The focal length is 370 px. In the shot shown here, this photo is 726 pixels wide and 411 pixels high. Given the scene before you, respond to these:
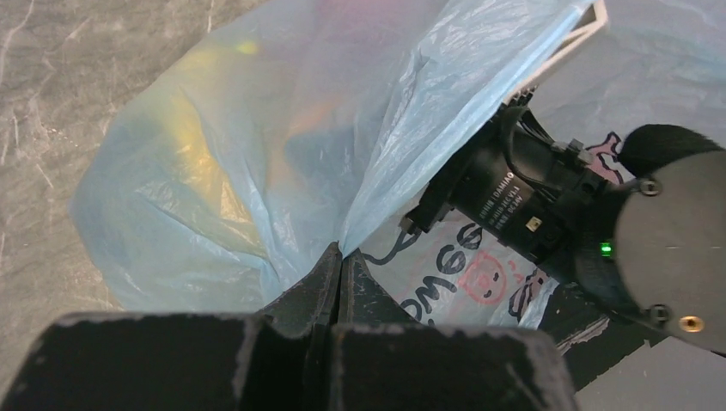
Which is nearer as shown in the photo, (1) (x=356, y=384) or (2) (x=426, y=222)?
(1) (x=356, y=384)

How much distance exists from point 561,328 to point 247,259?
34.3 centimetres

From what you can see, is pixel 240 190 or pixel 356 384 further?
pixel 240 190

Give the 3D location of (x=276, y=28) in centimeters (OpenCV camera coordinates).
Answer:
(-7.3, -14.9, 31.3)

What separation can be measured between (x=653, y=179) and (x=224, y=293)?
263 mm

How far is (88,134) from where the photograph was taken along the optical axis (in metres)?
0.28

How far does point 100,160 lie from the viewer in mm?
268

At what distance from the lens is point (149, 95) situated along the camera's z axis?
0.907 feet

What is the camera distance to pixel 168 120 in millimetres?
272

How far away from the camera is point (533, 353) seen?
3.2 centimetres

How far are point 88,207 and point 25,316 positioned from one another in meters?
0.09

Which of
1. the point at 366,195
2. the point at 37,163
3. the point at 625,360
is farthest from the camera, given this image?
the point at 625,360

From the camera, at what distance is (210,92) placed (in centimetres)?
28.5

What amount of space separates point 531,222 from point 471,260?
13.8 cm

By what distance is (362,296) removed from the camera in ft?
0.30

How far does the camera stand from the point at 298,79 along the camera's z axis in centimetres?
30.4

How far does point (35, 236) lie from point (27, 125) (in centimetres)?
8.0

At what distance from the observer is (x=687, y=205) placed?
0.384ft

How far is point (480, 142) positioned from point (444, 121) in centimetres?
3.6

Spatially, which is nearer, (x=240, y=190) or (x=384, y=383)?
(x=384, y=383)

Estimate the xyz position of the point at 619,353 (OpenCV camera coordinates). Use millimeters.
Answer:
(295, 171, 422)

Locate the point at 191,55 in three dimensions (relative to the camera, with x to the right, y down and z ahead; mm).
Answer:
(-136, -119, 291)

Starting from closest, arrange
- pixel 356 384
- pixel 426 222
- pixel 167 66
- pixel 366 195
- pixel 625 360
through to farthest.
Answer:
pixel 356 384
pixel 366 195
pixel 426 222
pixel 167 66
pixel 625 360
